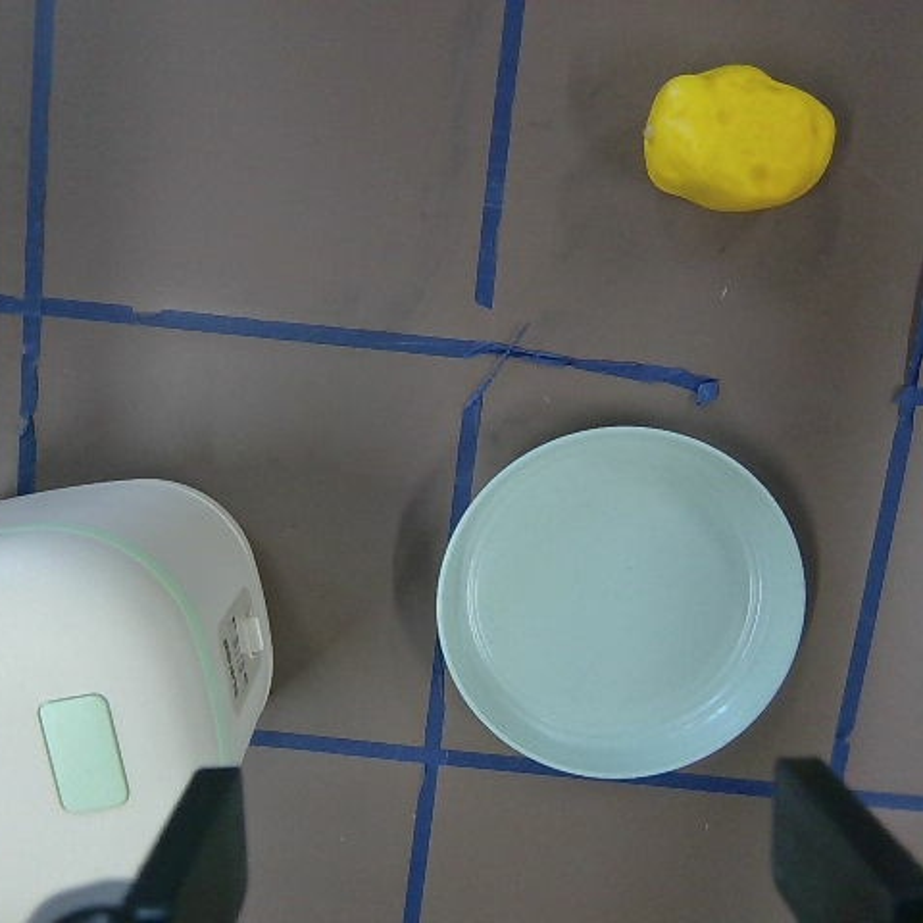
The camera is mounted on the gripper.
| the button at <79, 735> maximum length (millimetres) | 45 |
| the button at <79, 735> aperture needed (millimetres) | 27 |
